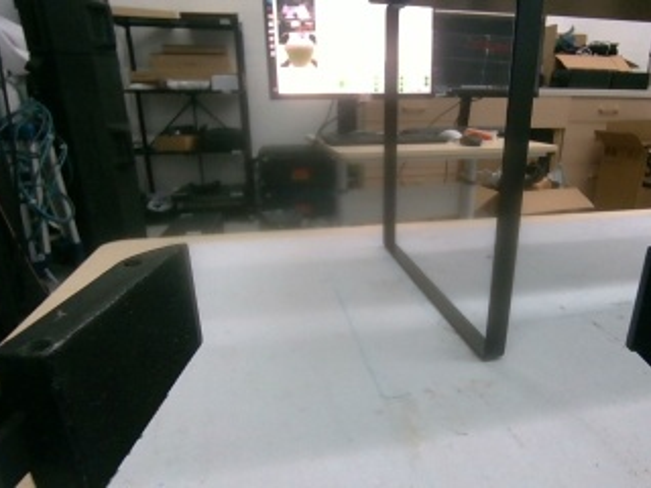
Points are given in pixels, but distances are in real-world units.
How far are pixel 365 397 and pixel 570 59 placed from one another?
122.10 inches

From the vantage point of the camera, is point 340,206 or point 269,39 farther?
point 340,206

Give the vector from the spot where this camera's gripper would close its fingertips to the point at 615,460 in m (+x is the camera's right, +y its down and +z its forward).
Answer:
(0.094, 0.078, 0.051)

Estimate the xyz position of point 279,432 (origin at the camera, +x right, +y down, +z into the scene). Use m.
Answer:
(-0.019, 0.080, 0.190)

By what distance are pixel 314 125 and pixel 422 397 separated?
312.5 cm

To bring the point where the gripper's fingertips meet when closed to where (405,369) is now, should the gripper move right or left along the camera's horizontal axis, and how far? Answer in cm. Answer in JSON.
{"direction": "right", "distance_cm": 2.1}

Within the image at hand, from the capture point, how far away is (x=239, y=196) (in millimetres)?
2934

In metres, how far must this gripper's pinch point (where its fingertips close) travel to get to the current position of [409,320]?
0.173

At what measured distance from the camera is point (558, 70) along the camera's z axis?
2641 mm

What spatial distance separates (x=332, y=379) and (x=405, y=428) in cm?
4.9

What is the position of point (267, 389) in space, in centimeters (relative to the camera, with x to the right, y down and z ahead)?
(-2.8, 7.1, 21.9)

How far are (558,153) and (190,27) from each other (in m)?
2.409

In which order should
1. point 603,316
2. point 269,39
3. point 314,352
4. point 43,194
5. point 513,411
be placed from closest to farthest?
point 513,411, point 314,352, point 603,316, point 269,39, point 43,194

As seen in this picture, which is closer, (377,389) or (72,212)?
(377,389)

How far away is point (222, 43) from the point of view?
2.963m

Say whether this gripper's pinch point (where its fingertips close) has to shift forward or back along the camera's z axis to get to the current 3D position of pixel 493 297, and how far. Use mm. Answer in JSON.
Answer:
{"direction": "forward", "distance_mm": 111}

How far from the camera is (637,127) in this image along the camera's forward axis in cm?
259.2

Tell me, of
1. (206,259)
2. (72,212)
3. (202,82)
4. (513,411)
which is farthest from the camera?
(202,82)

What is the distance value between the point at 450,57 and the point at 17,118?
1.726 metres

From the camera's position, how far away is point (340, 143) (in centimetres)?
151.9

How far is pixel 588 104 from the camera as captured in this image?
101.20 inches

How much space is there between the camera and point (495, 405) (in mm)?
197

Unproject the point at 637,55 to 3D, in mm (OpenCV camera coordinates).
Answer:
(2146, -1298, 2825)

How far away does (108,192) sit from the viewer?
84.35 inches

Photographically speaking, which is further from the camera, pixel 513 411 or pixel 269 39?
pixel 269 39

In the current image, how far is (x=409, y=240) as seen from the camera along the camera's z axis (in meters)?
0.422

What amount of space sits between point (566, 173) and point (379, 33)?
1.783 meters
